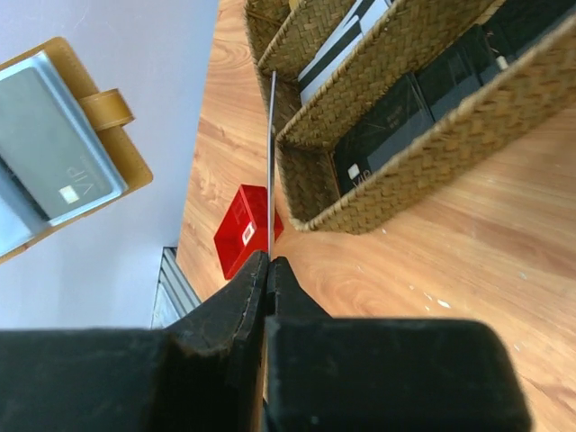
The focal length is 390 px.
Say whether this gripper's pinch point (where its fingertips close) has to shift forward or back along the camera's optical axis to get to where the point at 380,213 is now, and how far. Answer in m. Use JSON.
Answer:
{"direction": "forward", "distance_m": 0.121}

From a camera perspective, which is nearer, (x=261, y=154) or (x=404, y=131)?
(x=404, y=131)

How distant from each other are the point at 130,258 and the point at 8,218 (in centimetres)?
50.3

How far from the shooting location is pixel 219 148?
57.2 cm

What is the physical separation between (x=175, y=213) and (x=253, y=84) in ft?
1.13

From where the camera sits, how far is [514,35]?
216 millimetres

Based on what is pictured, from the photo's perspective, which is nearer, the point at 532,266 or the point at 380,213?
the point at 532,266

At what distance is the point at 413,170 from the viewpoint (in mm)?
224

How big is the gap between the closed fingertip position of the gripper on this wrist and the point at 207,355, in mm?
107

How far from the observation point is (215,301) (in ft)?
0.31

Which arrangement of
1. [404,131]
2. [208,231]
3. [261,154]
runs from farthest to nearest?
[208,231]
[261,154]
[404,131]

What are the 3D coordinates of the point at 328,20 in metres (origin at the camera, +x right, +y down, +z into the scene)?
(0.034, -0.163, 0.319)

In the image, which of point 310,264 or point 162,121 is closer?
point 310,264

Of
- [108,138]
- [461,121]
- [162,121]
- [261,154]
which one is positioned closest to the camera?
[461,121]

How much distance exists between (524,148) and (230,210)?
0.32 meters

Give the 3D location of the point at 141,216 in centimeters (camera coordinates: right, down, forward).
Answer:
(-27.1, 0.1, 71.2)

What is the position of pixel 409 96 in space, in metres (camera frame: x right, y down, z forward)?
(0.084, -0.082, 0.265)

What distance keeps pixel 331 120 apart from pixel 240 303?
237mm

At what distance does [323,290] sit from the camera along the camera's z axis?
35.5cm

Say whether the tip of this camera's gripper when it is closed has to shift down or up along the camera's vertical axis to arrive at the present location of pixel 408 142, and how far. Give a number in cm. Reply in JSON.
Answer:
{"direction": "up", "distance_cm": 6.7}

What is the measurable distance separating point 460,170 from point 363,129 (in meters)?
0.09

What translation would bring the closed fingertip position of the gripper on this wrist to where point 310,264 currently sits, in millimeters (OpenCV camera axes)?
(28, 29, 223)

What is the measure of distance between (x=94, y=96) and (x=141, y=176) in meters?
0.06

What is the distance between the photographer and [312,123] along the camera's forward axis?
305 millimetres

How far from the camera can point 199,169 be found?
634 mm

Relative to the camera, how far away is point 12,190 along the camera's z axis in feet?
0.81

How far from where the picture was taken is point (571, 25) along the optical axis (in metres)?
0.14
